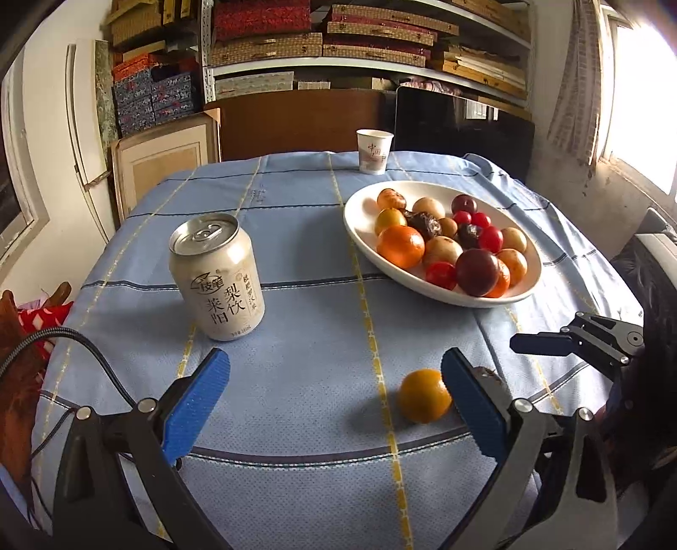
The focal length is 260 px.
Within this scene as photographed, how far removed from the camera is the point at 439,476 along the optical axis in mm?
124

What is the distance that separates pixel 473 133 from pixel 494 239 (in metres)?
1.271

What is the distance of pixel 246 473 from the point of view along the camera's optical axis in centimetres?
12.6

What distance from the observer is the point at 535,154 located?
3.827ft

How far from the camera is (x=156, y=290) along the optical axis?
0.778 feet

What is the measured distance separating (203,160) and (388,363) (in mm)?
1246

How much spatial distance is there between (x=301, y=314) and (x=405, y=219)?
6.14 inches

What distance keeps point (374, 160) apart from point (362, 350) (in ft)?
1.288

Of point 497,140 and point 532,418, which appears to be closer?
point 532,418

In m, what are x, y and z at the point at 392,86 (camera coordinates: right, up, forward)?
(0.317, 1.046, 1.113)

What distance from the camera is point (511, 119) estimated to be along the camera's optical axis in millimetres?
1041

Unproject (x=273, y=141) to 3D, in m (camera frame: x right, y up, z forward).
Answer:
(-0.301, 0.673, 1.123)

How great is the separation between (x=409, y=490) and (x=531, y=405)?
4.31 inches

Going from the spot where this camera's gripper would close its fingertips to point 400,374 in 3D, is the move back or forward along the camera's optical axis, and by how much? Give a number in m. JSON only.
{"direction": "forward", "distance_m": 0.054}

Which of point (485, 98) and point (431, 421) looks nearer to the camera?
point (431, 421)

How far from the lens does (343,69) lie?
101.9 cm

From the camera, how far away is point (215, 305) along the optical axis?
169 millimetres

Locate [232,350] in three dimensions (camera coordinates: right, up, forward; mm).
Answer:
(-84, -58, 196)

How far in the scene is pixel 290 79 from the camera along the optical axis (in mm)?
986

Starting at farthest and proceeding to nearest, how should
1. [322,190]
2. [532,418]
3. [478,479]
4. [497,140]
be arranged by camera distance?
[497,140]
[322,190]
[478,479]
[532,418]

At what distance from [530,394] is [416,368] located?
112mm

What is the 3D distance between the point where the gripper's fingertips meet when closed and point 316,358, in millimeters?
71

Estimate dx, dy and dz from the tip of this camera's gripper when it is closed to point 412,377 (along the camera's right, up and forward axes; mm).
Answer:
(51, -29, 25)

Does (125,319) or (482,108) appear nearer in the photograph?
(125,319)

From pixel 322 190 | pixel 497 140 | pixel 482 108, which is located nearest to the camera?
pixel 322 190

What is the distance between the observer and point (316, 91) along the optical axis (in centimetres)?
100.7

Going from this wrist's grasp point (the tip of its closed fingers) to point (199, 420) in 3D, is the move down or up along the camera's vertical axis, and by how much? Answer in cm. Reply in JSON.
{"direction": "down", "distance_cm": 1.8}
